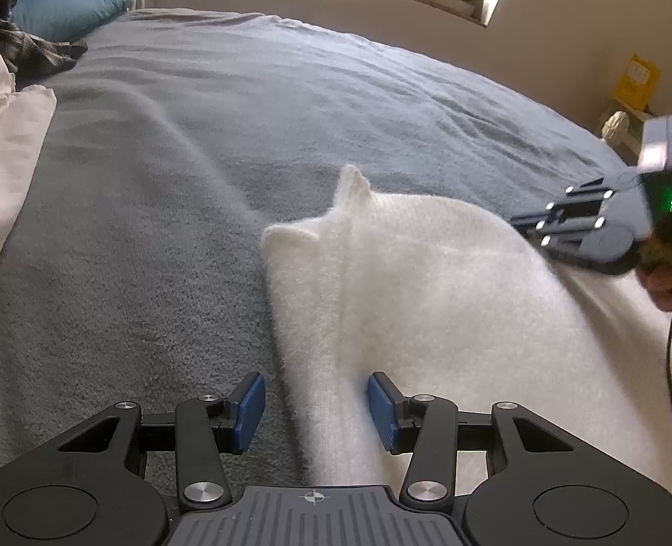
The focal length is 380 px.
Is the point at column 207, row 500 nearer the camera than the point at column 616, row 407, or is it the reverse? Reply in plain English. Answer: Between the point at column 207, row 500 and the point at column 616, row 407, the lens is nearest to the point at column 207, row 500.
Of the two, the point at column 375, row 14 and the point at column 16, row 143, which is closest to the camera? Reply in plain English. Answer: From the camera's viewpoint, the closer of the point at column 375, row 14 and the point at column 16, row 143 is the point at column 16, row 143.
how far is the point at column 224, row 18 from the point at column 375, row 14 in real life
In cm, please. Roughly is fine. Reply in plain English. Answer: The distance from the point at column 375, row 14 to the point at column 224, row 18 is 91 centimeters.
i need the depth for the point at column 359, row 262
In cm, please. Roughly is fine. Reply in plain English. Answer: The estimated depth of the point at column 359, row 262 from the camera is 20 centimeters.
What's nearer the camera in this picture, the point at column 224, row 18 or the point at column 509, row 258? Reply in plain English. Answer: Measured from the camera, the closer of the point at column 224, row 18 and the point at column 509, row 258 is the point at column 509, row 258.
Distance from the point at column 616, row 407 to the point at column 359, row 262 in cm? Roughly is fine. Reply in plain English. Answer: Taking depth into account, the point at column 359, row 262 and the point at column 616, row 407 are 20 centimeters apart.
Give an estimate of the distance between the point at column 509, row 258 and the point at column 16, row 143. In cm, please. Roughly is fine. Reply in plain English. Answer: The straight-line distance between the point at column 509, row 258 and the point at column 16, row 143 is 42 centimeters.
